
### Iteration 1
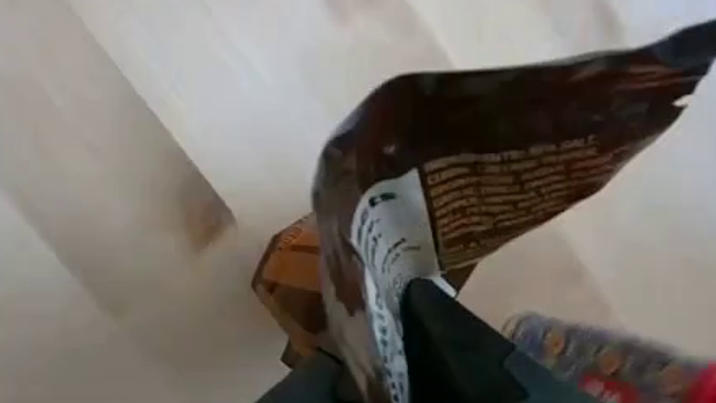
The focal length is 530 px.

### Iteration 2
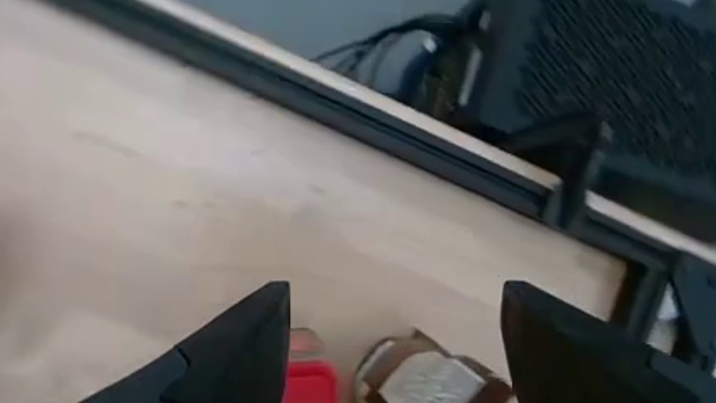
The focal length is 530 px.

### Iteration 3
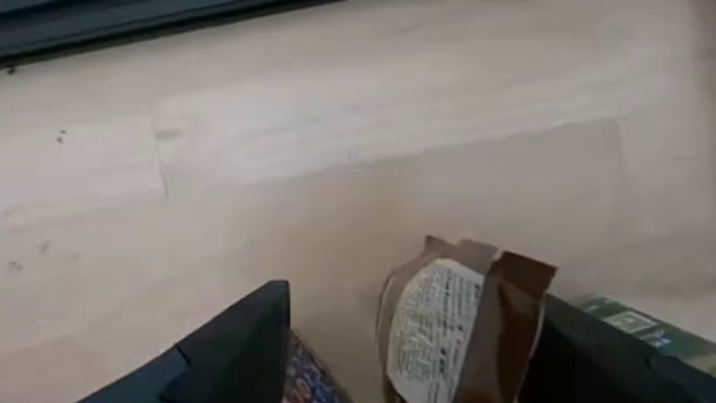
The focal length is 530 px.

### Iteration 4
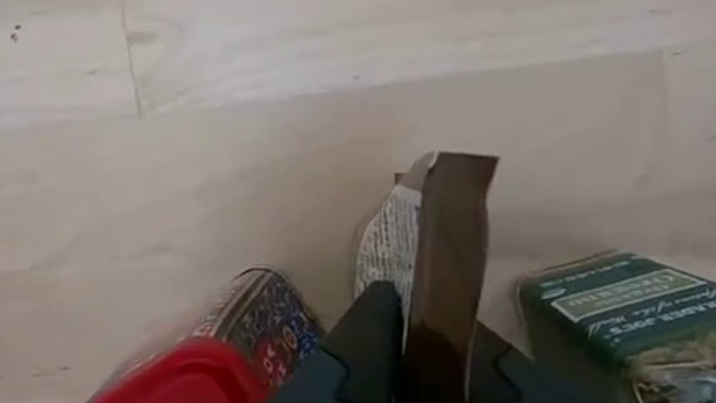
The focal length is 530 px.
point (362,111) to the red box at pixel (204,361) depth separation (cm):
7
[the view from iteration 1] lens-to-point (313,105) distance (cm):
18
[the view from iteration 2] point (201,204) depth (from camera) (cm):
31
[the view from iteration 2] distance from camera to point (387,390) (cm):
28
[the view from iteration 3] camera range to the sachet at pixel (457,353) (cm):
10
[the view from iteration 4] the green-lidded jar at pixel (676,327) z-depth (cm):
12
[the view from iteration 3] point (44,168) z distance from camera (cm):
21
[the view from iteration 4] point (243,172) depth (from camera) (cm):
18
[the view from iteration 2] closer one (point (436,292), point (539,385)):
point (539,385)
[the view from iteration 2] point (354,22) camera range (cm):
120
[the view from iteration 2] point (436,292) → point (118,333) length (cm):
20
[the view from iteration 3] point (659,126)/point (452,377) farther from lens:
point (659,126)
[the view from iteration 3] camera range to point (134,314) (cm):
21
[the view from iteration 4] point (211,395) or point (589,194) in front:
point (211,395)
